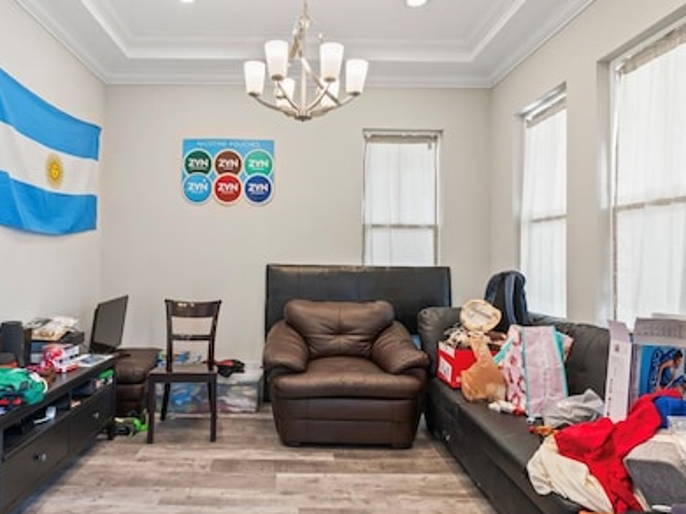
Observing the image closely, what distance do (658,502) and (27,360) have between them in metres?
3.17

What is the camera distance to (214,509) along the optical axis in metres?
2.32

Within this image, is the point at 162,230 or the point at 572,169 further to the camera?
the point at 162,230

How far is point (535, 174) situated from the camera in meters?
3.95

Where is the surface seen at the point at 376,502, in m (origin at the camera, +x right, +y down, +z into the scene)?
(0.17, 1.33, 2.49)

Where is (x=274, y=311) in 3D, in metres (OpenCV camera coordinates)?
(-0.66, 0.51, 4.21)

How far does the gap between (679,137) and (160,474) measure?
3392mm

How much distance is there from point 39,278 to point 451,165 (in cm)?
369

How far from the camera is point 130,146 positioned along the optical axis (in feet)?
13.9

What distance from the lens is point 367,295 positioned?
14.0ft

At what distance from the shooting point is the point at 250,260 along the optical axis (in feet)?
14.3

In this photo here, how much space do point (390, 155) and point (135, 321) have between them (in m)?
2.96

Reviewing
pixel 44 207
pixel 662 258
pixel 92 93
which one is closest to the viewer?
pixel 662 258

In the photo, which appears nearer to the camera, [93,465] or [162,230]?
[93,465]

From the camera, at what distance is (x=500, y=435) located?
233cm

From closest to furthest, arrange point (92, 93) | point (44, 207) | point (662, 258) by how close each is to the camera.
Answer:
point (662, 258)
point (44, 207)
point (92, 93)

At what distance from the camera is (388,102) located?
4.50 meters

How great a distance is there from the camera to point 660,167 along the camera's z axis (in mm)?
2632

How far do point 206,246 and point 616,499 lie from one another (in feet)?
11.8

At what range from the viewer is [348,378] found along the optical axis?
3164 millimetres

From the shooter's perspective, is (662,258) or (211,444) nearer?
(662,258)

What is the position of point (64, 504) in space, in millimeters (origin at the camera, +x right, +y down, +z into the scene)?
(-1485, 1313, 2291)

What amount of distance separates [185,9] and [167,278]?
2309mm
